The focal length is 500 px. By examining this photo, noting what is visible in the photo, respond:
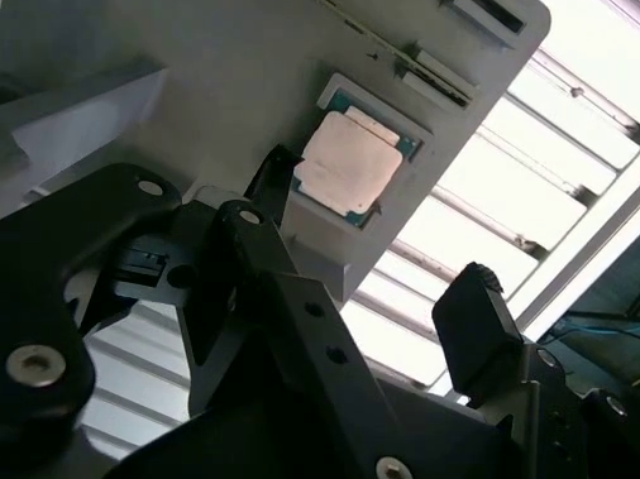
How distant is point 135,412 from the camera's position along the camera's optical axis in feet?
1.151

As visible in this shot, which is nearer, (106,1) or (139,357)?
(106,1)

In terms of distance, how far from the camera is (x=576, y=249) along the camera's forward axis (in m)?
0.280

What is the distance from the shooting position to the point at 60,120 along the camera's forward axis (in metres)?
0.158

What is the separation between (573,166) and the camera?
0.261m

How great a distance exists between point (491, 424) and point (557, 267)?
8.36 inches

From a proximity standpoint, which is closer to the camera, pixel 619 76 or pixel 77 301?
pixel 77 301

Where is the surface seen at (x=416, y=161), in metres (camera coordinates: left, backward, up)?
(-0.047, -0.243, 0.038)

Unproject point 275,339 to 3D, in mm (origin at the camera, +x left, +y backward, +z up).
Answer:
(8, -86, -17)

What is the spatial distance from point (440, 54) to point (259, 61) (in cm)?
8.5

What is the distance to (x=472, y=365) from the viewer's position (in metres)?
0.129

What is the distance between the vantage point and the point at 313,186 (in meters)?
0.251

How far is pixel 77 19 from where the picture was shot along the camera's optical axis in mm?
237

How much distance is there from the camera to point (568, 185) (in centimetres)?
26.6

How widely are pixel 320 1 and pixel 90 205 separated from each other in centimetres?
17.0

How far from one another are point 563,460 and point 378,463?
3.8 cm

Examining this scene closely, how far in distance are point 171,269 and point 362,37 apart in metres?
0.169

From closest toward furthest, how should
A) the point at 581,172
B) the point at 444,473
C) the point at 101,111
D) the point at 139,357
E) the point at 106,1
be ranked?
the point at 444,473, the point at 101,111, the point at 106,1, the point at 581,172, the point at 139,357

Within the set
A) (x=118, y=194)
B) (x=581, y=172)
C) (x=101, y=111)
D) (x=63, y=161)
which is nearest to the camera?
(x=118, y=194)

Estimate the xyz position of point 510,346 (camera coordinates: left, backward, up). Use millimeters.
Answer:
(-48, -124, -27)

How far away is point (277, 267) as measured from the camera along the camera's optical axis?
0.102 meters

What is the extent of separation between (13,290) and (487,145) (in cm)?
23.4

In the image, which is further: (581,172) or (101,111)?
(581,172)
